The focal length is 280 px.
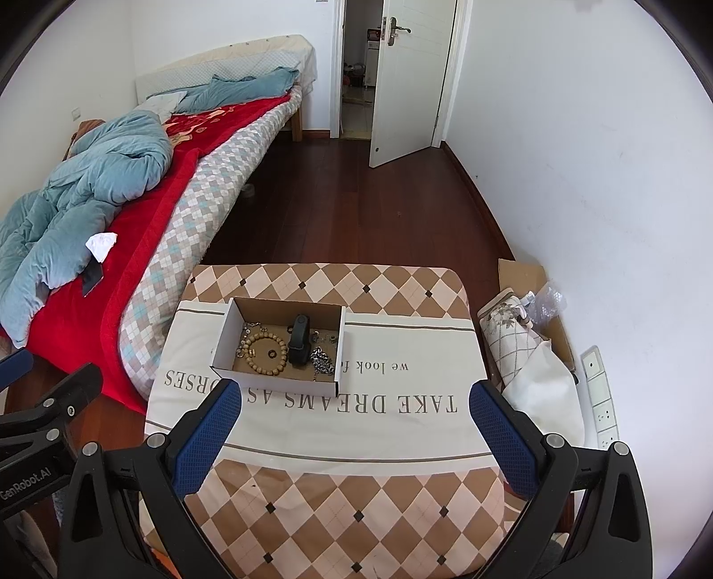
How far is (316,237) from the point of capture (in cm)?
126.0

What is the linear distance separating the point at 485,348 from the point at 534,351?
0.184 metres

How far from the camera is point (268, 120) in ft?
3.562

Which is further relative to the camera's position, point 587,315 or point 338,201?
point 338,201

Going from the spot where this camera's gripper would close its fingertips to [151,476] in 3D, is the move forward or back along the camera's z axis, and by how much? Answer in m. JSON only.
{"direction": "back", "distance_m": 0.081}

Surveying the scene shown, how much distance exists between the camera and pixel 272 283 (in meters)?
0.515

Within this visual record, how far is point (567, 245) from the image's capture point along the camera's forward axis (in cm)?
77.1

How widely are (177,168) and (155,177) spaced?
121mm

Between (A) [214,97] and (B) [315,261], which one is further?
(A) [214,97]

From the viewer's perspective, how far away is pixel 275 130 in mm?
1139

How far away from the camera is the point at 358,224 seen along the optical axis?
133.6cm

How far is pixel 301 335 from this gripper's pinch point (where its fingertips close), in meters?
0.279

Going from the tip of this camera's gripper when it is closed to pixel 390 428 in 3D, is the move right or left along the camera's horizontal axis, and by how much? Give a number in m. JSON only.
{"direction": "right", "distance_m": 0.051}

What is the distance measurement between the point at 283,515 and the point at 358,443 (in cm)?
15.6

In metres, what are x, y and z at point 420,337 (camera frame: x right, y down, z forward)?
(0.114, 0.060, 0.464)

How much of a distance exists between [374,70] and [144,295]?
4.962 metres

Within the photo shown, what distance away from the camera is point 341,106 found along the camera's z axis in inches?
70.81

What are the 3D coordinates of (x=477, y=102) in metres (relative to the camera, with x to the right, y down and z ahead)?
(0.802, -1.315, 1.310)

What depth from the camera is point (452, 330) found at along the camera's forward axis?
476 mm

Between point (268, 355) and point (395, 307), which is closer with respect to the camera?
point (268, 355)

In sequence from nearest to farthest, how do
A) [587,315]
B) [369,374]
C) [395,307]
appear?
1. [369,374]
2. [395,307]
3. [587,315]

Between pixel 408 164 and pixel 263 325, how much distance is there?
177.8 cm

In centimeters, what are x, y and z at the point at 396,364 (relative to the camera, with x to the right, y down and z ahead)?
(6.7, 9.9, 43.4)

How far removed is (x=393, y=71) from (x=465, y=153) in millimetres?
782

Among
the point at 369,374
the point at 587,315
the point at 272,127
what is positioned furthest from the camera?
the point at 272,127

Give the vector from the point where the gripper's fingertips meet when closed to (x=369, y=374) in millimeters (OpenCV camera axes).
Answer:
(22, 76, 292)

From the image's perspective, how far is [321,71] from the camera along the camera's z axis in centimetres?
151.7
